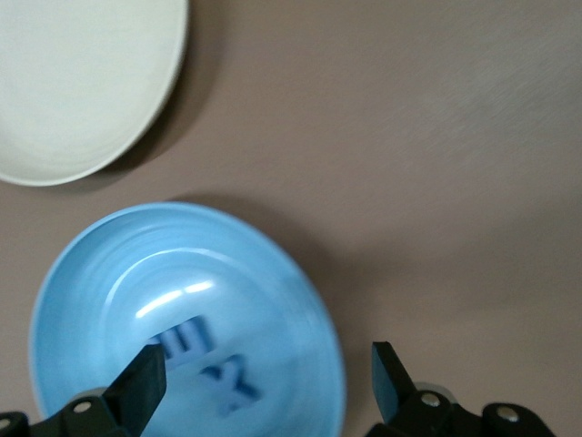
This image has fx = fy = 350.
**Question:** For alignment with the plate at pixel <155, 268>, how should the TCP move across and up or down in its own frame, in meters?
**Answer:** The gripper should go 0.076 m left and 0.023 m up.

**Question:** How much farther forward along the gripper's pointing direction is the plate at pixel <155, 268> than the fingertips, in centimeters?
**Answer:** 6.1 cm from the fingertips.

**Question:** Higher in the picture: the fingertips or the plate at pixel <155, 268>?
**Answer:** In the picture, the plate at pixel <155, 268> appears higher than the fingertips.

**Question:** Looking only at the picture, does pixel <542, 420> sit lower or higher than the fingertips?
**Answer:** Pixel <542, 420> is lower in the picture.

